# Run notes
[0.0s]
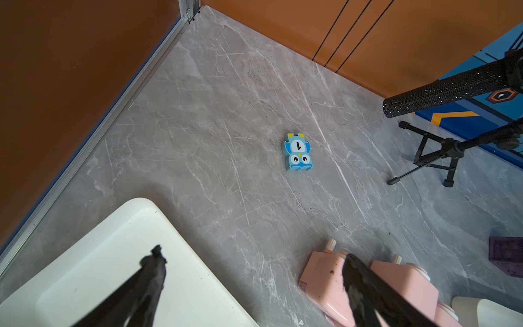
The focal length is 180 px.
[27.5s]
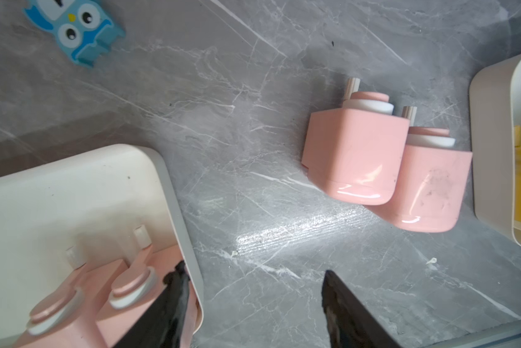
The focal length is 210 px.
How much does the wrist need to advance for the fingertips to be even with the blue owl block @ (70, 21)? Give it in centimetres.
14.1
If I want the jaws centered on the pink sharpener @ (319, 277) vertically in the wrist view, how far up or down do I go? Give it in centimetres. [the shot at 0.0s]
16.2 down
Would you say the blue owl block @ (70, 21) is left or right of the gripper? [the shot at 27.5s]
left
